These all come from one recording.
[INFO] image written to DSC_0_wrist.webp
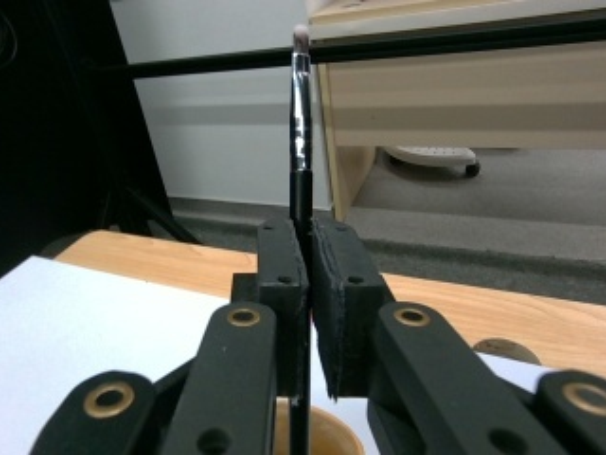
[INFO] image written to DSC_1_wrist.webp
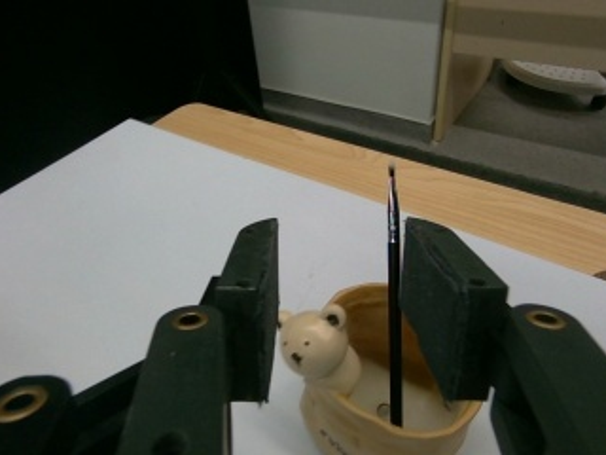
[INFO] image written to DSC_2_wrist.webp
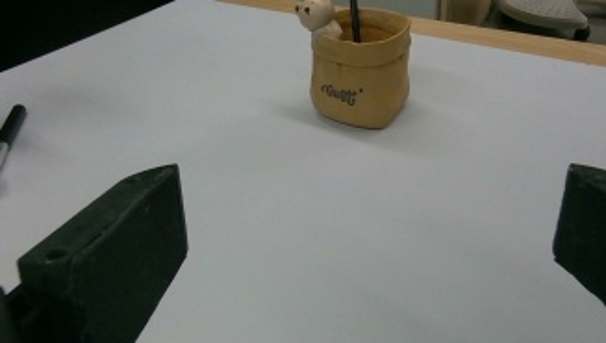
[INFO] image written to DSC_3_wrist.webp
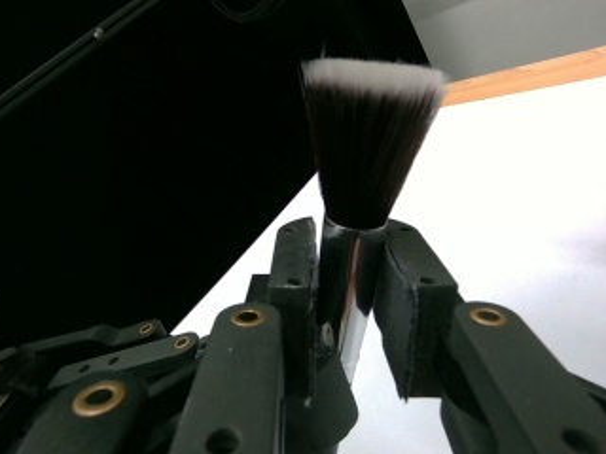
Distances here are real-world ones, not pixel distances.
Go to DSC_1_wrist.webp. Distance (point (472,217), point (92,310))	12.5 inches
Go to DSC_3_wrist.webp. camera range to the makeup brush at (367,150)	2.9 inches
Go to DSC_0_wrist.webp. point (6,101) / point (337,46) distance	40.1 inches
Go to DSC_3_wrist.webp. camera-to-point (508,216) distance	12.0 inches
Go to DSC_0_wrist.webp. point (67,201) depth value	55.5 inches
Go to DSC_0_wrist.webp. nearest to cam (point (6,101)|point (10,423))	point (10,423)
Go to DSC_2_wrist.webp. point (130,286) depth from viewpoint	2.9 inches
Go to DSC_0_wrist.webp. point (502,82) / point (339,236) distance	50.9 inches
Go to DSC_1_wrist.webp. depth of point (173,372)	2.2 inches
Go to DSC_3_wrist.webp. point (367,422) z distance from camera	9.9 inches
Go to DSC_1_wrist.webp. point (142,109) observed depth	57.1 inches
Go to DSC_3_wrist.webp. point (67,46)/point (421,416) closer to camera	point (421,416)
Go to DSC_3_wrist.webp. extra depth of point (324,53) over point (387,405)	50.5 inches
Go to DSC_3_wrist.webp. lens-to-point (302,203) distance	21.1 inches
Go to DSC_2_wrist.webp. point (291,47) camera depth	18.7 inches
